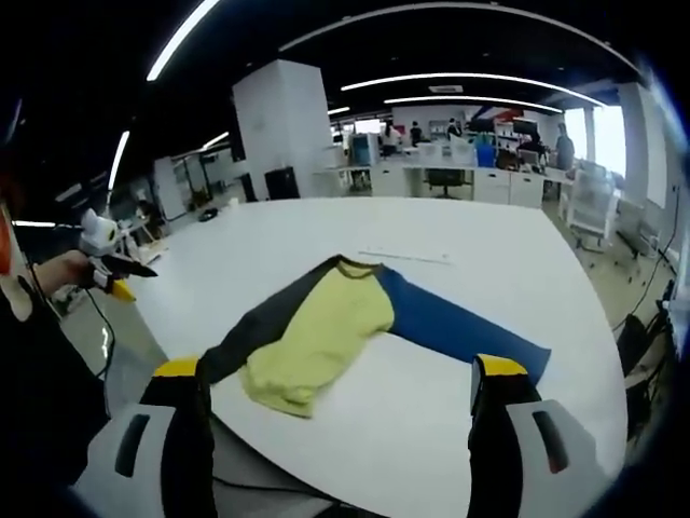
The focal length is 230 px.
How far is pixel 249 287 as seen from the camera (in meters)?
0.62

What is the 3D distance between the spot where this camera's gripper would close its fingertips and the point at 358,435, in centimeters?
21.7

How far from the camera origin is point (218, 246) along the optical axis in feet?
3.27

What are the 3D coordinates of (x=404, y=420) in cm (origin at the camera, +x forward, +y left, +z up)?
(25.0, -8.9, -22.1)

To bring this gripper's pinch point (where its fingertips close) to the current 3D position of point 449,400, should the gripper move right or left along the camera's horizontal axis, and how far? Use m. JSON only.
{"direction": "right", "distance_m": 0.146}

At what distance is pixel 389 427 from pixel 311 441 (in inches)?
4.35

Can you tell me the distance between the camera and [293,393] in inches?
11.74

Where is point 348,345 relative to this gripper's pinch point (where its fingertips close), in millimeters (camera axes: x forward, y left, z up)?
(249, -3, -93)

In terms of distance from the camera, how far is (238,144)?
311.0 centimetres

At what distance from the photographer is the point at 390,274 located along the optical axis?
21.75 inches

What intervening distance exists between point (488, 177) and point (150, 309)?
2.69m

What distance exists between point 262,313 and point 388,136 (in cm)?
480.2

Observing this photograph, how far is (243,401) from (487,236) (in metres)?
0.80

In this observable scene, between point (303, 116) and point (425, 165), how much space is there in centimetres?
187.8

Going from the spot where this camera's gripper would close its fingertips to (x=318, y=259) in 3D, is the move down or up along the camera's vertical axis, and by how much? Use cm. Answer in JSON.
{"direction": "up", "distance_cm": 5.7}

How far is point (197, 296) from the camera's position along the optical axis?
24.66 inches

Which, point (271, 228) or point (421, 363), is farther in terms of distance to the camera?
point (271, 228)

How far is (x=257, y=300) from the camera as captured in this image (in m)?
0.56

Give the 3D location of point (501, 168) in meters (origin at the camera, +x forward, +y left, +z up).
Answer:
(1.789, -1.664, 0.939)

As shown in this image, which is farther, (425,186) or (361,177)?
(361,177)

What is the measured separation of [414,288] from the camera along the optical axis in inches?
19.70

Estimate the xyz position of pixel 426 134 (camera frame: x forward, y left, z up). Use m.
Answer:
(5.675, -2.531, 3.702)

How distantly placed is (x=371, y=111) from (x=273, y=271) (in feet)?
22.97

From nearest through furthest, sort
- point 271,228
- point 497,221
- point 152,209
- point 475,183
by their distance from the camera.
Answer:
point 497,221 < point 271,228 < point 475,183 < point 152,209

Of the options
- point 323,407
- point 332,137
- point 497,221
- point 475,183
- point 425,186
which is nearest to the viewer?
point 323,407

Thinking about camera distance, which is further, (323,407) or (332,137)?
(332,137)

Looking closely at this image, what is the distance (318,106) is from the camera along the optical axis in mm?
2991
